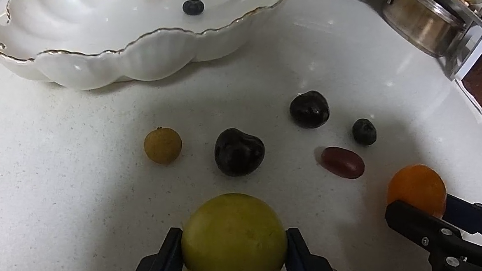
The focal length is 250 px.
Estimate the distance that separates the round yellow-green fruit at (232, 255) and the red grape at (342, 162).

Best guess: 0.106 m.

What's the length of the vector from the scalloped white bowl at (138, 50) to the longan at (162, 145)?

roughly 0.056 m

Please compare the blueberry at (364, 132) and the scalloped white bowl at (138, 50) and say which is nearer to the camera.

The scalloped white bowl is nearer.

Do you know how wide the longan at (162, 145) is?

That'd be about 0.023 m.

